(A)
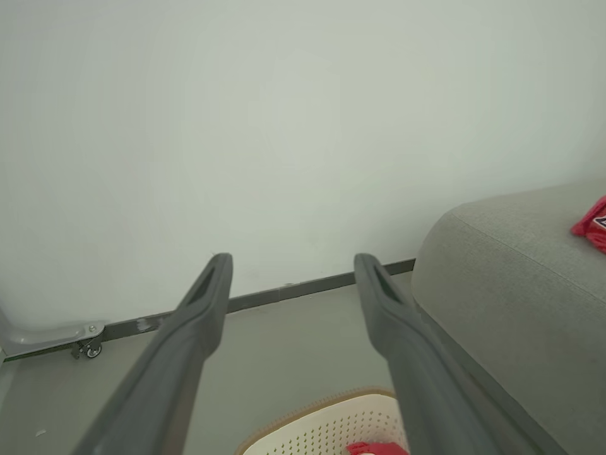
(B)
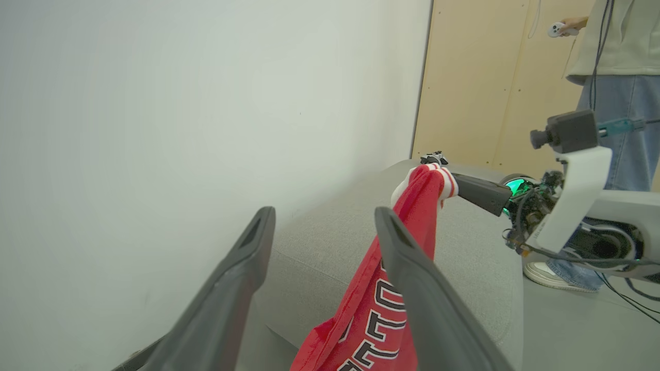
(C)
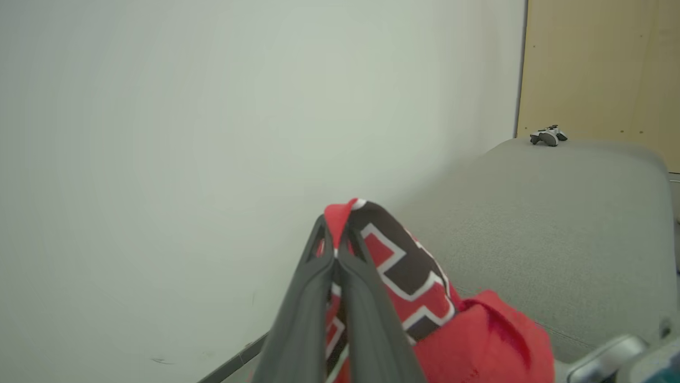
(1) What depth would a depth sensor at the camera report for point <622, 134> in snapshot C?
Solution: 61.0 inches
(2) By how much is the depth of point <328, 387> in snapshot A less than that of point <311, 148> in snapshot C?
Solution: 5.2 inches
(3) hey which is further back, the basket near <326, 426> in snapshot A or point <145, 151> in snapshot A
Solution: point <145, 151> in snapshot A
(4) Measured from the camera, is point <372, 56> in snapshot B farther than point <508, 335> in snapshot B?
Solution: yes
